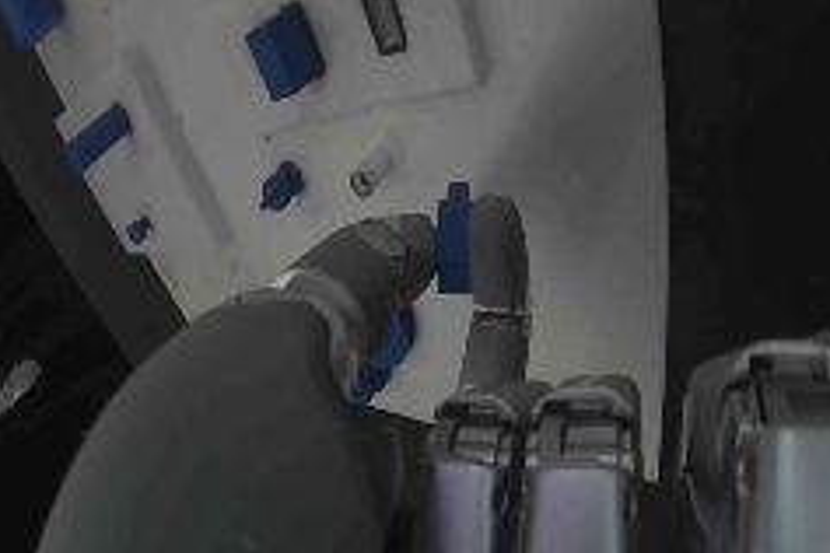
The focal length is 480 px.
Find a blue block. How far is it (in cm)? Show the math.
Position in the image: (285, 54)
Edge pixels: (271, 22), (302, 84)
Span in the image = √((302 − 271)² + (84 − 22)²) = 69 px
Physical span ≈ 2.0 cm
Distance from the camera = focal length × physical span ÷ span in the image = 480 × 2.0 ÷ 69 = 13.9 cm
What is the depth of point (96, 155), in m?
0.229
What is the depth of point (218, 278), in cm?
33.5
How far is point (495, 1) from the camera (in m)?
0.121
